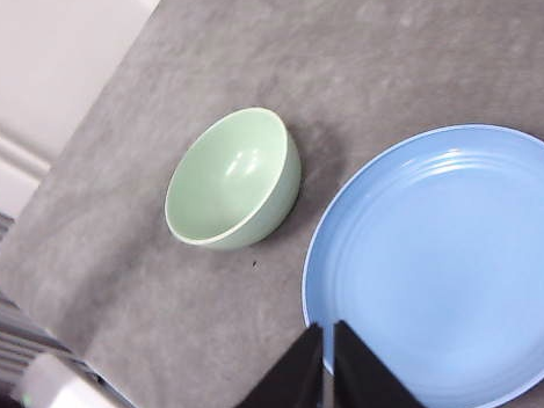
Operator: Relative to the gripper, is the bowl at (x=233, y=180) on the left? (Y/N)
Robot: Y
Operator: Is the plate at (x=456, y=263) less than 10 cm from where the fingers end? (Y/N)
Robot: N
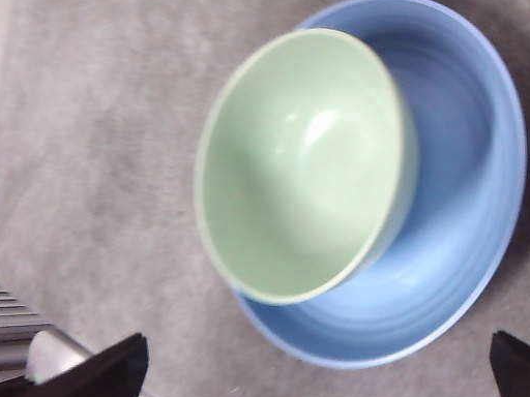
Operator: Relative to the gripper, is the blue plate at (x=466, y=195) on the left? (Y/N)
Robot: N
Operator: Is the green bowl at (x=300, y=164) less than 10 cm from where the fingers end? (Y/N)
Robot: N
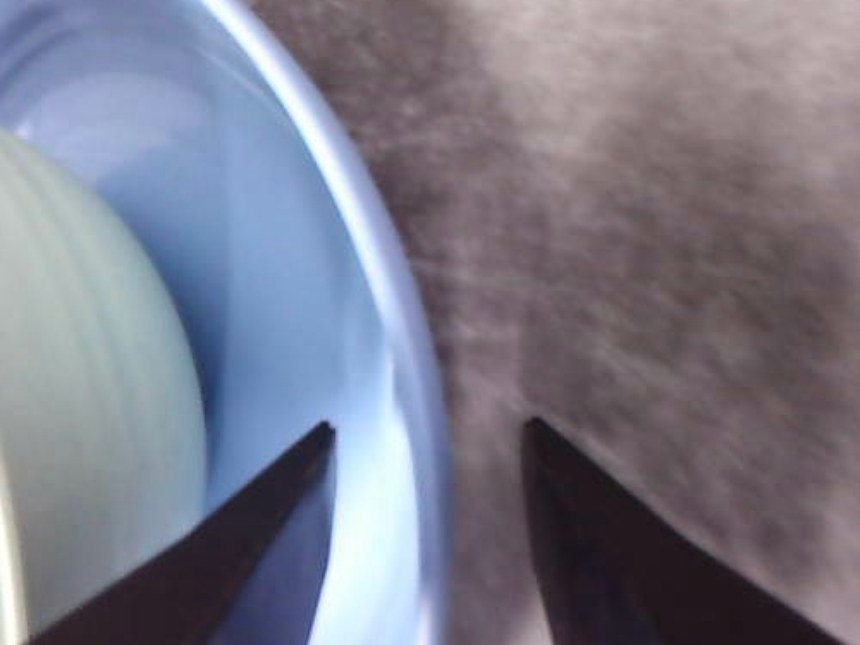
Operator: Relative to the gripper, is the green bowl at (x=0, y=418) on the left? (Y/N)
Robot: Y
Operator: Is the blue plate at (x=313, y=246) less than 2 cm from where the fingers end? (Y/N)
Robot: N
